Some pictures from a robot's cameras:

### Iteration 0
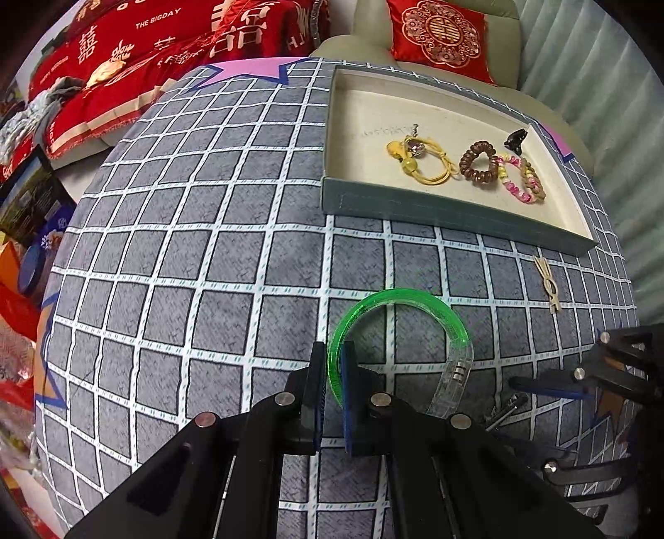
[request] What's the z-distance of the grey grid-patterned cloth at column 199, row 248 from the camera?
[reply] Depth: 15.4cm.
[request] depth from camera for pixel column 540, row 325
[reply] It's about 15.5cm away.

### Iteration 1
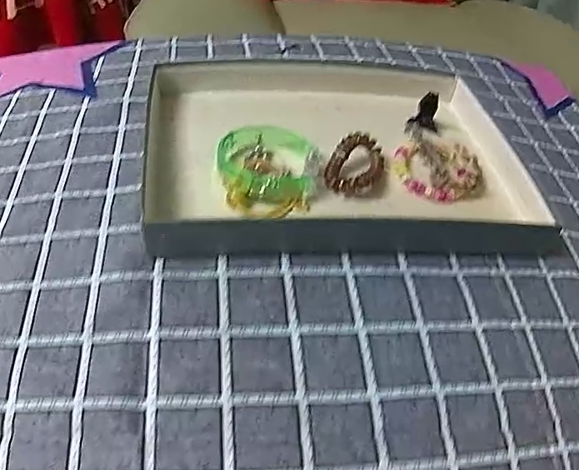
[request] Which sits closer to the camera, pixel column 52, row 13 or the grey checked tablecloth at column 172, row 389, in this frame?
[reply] That would be the grey checked tablecloth at column 172, row 389.
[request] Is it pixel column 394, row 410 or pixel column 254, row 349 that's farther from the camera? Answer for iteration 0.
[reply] Pixel column 254, row 349.
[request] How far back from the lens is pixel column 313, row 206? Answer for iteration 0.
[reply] 17.4cm from the camera.
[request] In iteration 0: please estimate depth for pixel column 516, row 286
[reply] Approximately 16.6cm.
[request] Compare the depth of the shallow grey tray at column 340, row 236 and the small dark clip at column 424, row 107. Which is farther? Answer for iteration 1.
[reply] It's the small dark clip.
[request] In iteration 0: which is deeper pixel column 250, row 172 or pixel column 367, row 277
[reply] Pixel column 250, row 172 is the more distant one.
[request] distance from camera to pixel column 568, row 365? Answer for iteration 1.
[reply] Estimated at 29.8cm.
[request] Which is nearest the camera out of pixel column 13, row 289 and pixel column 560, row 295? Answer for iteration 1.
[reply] pixel column 13, row 289
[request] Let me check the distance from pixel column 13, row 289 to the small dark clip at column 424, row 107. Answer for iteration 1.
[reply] 36.2cm
